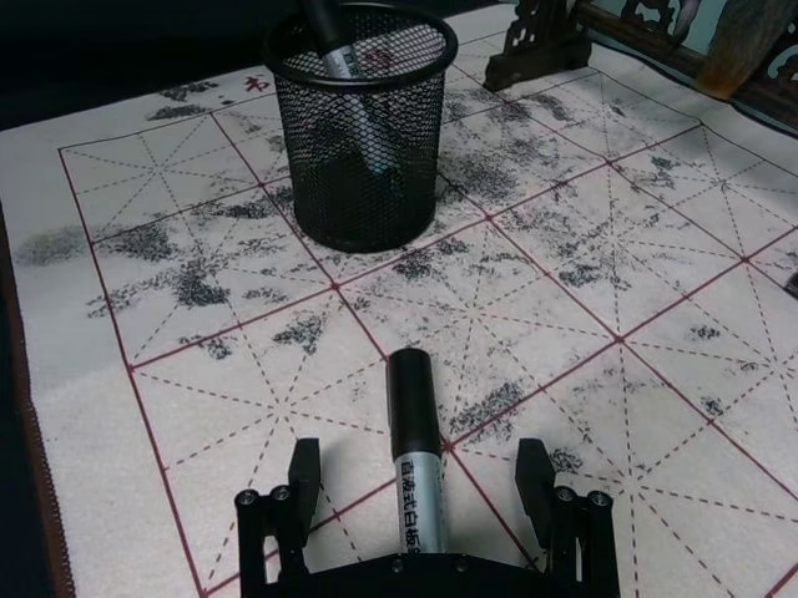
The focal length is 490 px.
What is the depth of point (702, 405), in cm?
20.9
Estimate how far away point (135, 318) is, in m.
0.235
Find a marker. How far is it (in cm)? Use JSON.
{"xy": [412, 393], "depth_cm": 19.3}
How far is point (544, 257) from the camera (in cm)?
26.6
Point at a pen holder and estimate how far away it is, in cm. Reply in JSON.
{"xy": [364, 133], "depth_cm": 21.4}
